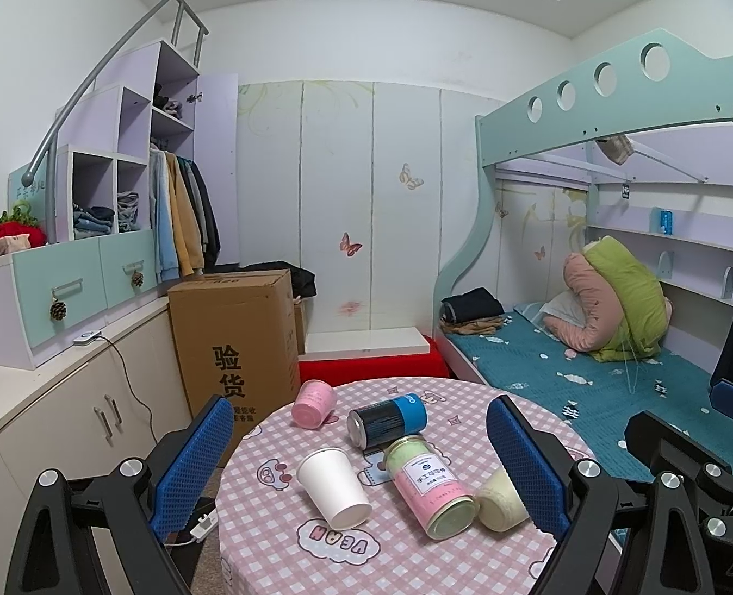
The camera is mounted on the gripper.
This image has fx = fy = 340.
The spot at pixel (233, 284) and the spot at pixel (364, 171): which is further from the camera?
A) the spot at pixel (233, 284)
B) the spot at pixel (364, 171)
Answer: B
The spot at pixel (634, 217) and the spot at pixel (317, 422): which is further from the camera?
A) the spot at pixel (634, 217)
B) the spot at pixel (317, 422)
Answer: A
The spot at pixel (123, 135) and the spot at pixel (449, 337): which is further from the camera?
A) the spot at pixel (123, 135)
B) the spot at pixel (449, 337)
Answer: B
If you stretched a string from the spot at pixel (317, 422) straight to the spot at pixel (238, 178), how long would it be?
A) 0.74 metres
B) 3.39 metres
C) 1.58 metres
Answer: C
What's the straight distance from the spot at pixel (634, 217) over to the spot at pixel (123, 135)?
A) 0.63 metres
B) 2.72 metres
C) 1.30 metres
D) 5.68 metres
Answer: B
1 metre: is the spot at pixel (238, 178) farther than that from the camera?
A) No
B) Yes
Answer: B
